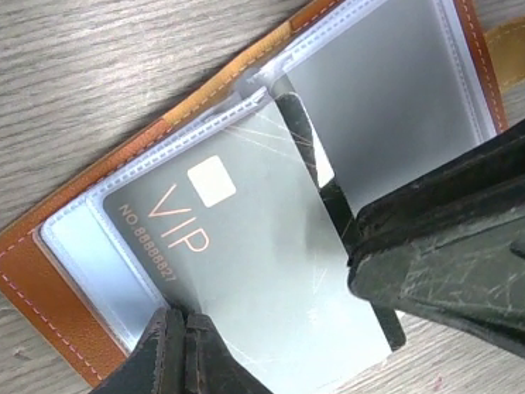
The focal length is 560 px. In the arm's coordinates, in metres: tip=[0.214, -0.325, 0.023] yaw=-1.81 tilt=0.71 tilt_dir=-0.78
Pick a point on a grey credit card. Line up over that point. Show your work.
Grey credit card: pixel (226, 225)
Where the gripper would land: (167, 311)
Gap right in the picture: about 0.012 m
Gap up in the picture: about 0.027 m
Picture right, in the arm's axes = (cos(yaw), sin(yaw)) = (cos(-1.81), sin(-1.81)) = (-0.237, -0.972)
Picture up, in the arm's axes = (-sin(yaw), cos(yaw)) = (0.972, -0.237)
Move = gap right * picture right + gap up * picture up = 0.012 * (-0.237, -0.972) + 0.027 * (0.972, -0.237) = (0.023, -0.018) m
Target = tip + move = (0.214, -0.325) + (0.023, -0.018) = (0.237, -0.343) m
Distance to move = sqrt(0.023^2 + (-0.018)^2) = 0.029 m
Lined up before moving (within 0.02 m)? 0.029 >= 0.02, so no
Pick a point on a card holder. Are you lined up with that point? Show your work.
Card holder: pixel (26, 257)
Where the gripper would land: (167, 311)
Gap right in the picture: about -0.037 m
Gap up in the picture: about 0.021 m
Picture right, in the arm's axes = (cos(yaw), sin(yaw)) = (cos(-1.81), sin(-1.81)) = (-0.237, -0.972)
Picture up, in the arm's axes = (-sin(yaw), cos(yaw)) = (0.972, -0.237)
Move = gap right * picture right + gap up * picture up = -0.037 * (-0.237, -0.972) + 0.021 * (0.972, -0.237) = (0.029, 0.031) m
Target = tip + move = (0.214, -0.325) + (0.029, 0.031) = (0.243, -0.294) m
Distance to move = sqrt(0.029^2 + 0.031^2) = 0.042 m
Lined up (within 0.02 m)? 0.042 >= 0.02, so no
